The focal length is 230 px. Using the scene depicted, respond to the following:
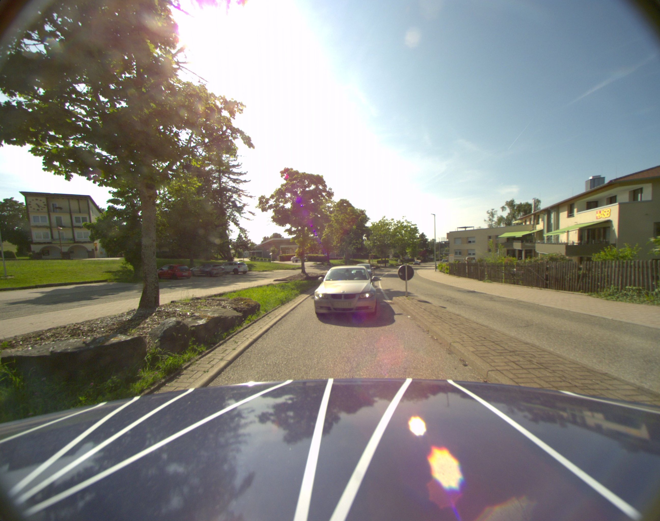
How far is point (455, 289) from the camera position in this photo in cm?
1256

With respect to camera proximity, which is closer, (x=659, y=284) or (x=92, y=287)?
(x=659, y=284)

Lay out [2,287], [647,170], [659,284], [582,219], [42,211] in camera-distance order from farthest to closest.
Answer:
[42,211], [582,219], [647,170], [2,287], [659,284]

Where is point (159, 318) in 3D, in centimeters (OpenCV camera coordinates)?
(-369, 118, 497)

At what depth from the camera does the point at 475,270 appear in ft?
54.2

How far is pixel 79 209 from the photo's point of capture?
45.9m

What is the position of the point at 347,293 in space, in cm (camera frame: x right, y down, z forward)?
(49, 92, 690)

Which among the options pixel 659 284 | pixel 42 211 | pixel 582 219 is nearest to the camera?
pixel 659 284

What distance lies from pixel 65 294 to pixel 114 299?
483cm

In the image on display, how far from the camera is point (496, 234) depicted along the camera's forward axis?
4933 cm

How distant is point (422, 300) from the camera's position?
9.52m

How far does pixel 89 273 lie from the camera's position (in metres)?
21.5

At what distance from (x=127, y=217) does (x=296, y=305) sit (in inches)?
861

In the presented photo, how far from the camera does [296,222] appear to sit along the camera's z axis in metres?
16.8

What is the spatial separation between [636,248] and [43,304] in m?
39.5

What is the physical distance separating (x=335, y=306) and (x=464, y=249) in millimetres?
59356

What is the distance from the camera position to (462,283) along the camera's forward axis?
15.6m

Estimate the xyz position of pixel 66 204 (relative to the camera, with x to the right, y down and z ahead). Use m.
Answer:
(-51.31, -11.26, 44.93)

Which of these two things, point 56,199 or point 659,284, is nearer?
point 659,284

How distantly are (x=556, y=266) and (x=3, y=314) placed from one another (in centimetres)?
2323

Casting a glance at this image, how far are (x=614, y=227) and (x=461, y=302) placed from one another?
73.5ft

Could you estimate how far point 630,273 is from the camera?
721cm
